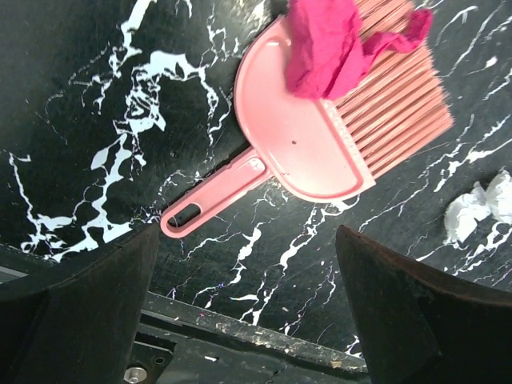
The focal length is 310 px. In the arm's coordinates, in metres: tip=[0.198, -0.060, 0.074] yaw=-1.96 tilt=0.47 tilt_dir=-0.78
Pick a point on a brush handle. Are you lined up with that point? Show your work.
Brush handle: pixel (210, 196)
Going straight down, the gripper lands at: (229, 184)
Offset right in the picture ≈ -0.013 m
Offset up in the picture ≈ -0.008 m
Picture right, in the arm's axes = (cos(yaw), sin(yaw)) = (cos(-1.96), sin(-1.96)) = (-0.379, -0.925)
Picture up, in the arm's axes = (-sin(yaw), cos(yaw)) = (0.925, -0.379)
Move = offset right × picture right + offset up × picture up = -0.013 × (-0.379, -0.925) + (-0.008) × (0.925, -0.379) = (-0.002, 0.015) m
New position = tip + move = (0.198, -0.060) + (-0.002, 0.015) = (0.196, -0.045) m
Distance to move = √((-0.002)² + 0.015²) = 0.015 m
Lined up (within 0.02 m)? 0.015 < 0.02, so yes
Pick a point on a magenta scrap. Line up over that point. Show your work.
Magenta scrap: pixel (332, 48)
Going straight down, the gripper lands at: (229, 184)
Offset right in the picture ≈ 0.046 m
Offset up in the picture ≈ 0.080 m
Picture right, in the arm's axes = (cos(yaw), sin(yaw)) = (cos(-1.96), sin(-1.96)) = (-0.379, -0.925)
Picture up, in the arm's axes = (-sin(yaw), cos(yaw)) = (0.925, -0.379)
Move = offset right × picture right + offset up × picture up = 0.046 × (-0.379, -0.925) + 0.080 × (0.925, -0.379) = (0.057, -0.073) m
New position = tip + move = (0.198, -0.060) + (0.057, -0.073) = (0.255, -0.133) m
Distance to move = √(0.057² + (-0.073)²) = 0.093 m
Already lined up (within 0.02 m)? 0.093 ≥ 0.02, so no
